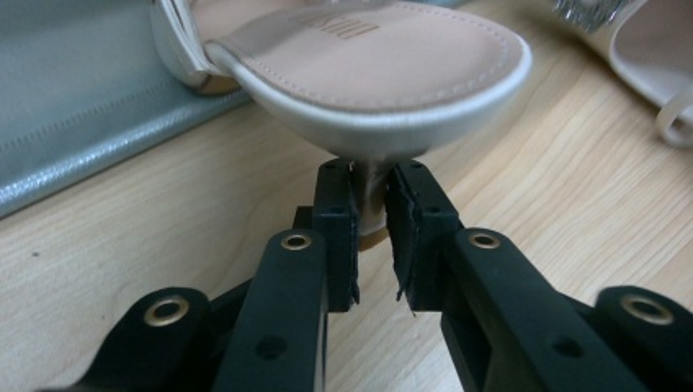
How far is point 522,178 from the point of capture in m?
0.17

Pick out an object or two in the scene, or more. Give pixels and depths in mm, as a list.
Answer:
- pale wooden desk [123,237]: 131 mm

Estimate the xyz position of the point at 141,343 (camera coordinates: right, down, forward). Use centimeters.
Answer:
(-3.1, 2.2, 5.4)

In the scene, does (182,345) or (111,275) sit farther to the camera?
(111,275)

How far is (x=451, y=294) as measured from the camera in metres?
0.08

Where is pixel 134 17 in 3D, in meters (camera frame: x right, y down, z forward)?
(-0.108, -0.092, 0.180)

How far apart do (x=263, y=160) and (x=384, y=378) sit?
0.10 meters

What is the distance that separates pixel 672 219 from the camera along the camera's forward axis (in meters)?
0.17

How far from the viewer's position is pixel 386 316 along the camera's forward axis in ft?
0.43

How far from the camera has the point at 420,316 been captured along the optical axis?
0.13m

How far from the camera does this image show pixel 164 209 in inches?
5.45

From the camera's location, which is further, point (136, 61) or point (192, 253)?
point (136, 61)

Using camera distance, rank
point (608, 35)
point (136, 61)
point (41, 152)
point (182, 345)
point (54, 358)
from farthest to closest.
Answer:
1. point (608, 35)
2. point (136, 61)
3. point (41, 152)
4. point (54, 358)
5. point (182, 345)

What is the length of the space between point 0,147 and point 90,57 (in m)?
0.06

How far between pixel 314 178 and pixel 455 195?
6.3 cm

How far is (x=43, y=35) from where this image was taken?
0.546 ft

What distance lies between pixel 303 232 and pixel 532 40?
0.22m

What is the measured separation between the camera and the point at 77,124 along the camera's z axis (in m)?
0.15
